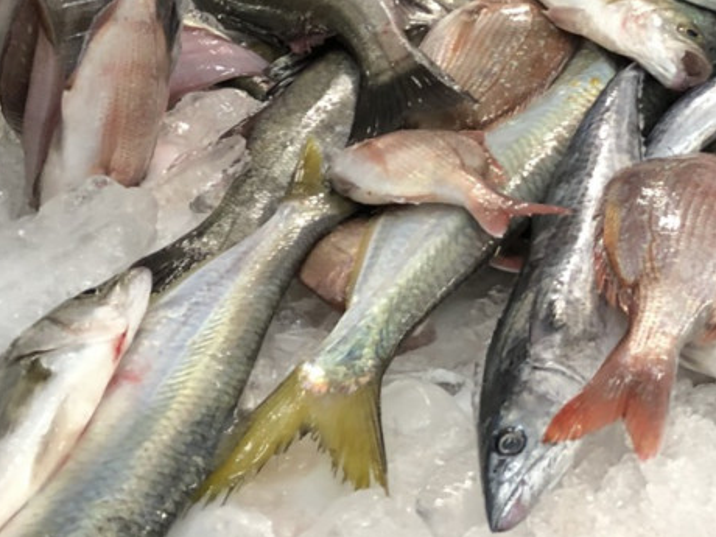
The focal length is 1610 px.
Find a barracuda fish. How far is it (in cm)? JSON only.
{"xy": [556, 316], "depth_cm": 119.8}
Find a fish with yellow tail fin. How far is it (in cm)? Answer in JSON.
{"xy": [407, 294], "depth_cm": 122.6}
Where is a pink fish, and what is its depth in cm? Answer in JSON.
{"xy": [679, 279], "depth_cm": 116.9}
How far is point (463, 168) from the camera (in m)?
1.286
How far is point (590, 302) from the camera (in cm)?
120.9
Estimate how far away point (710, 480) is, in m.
1.118
